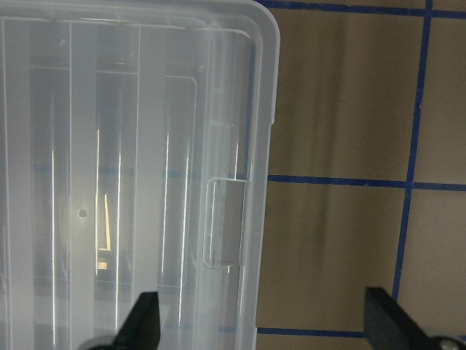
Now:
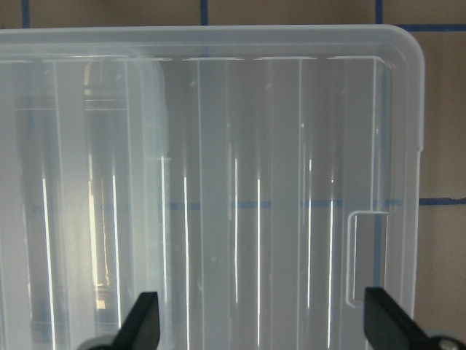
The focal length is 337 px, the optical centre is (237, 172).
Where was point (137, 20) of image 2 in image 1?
out of view
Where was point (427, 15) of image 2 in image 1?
out of view
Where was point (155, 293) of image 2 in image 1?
on the gripper
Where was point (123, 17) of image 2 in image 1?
out of view
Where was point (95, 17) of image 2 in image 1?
out of view
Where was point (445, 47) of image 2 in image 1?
out of view
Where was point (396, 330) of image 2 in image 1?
on the gripper
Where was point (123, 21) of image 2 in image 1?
out of view
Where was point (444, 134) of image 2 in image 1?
out of view
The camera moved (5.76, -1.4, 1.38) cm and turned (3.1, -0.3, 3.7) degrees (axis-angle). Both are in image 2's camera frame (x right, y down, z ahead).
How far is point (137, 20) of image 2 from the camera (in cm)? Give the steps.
In image 1: out of view, so can't triangulate
Depth by eye ≈ 45.8 cm
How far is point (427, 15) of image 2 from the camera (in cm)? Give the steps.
In image 1: out of view, so can't triangulate
Depth by eye ≈ 46.0 cm
